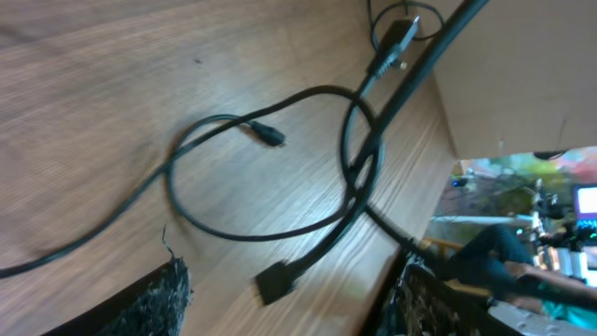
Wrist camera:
How far apart are the jaw tips and the small plug at <270, 135>? Reply in plain English.
I estimate 27.0cm.

